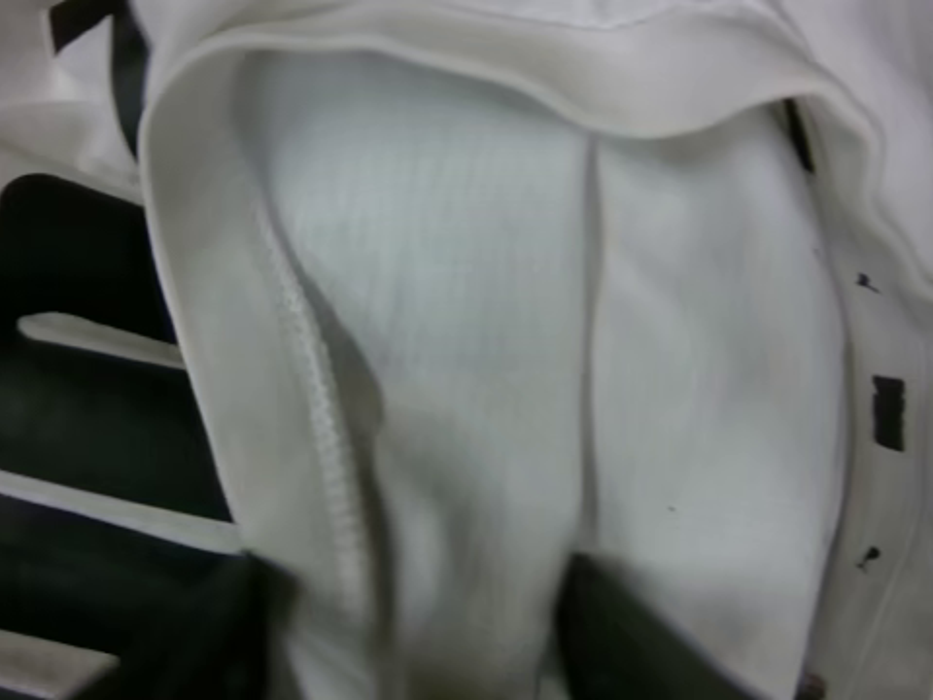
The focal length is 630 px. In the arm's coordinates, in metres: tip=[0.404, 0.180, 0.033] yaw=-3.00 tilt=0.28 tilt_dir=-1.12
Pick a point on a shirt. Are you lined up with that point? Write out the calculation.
Shirt: pixel (626, 292)
Going straight down, the gripper lands at: (424, 579)
Offset right in the image ≈ 0.027 m
Offset up in the image ≈ 0.044 m
Image right, in the arm's axes = (cos(yaw), sin(yaw)) = (cos(-3.00), sin(-3.00)) = (-0.990, -0.141)
Image up, in the arm's axes = (-sin(yaw), cos(yaw)) = (0.141, -0.990)
Move = offset right · image right + offset up · image up = 0.027 · (-0.990, -0.141) + 0.044 · (0.141, -0.990) = (-0.021, -0.047) m
Goal = tip + move = (0.404, 0.180) + (-0.021, -0.047) = (0.383, 0.133) m
Distance to move = √((-0.021)² + (-0.047)²) = 0.051 m
Lined up (within 0.02 m)? 0.051 ≥ 0.02, so no
